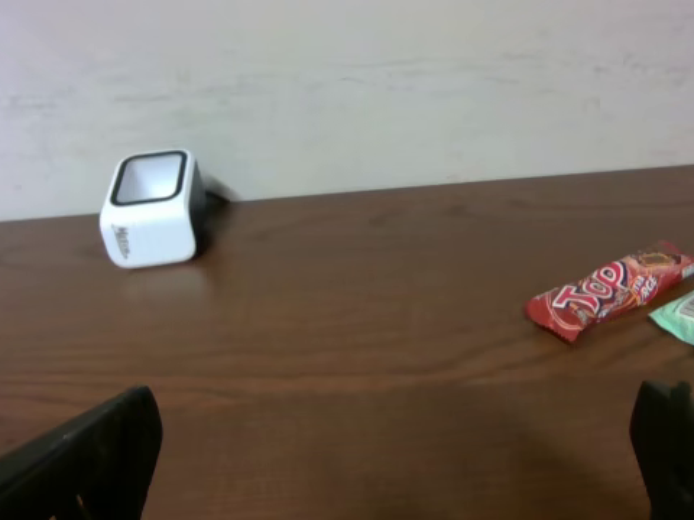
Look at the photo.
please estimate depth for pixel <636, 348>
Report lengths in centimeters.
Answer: Around 32 centimeters
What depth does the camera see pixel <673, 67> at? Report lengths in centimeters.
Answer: Around 51 centimeters
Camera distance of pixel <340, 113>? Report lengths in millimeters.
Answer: Around 564 millimeters
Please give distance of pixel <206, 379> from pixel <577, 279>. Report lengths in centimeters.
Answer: Around 31 centimeters
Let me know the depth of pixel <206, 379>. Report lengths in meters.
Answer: Around 0.35 meters
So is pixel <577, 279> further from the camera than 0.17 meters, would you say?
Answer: Yes
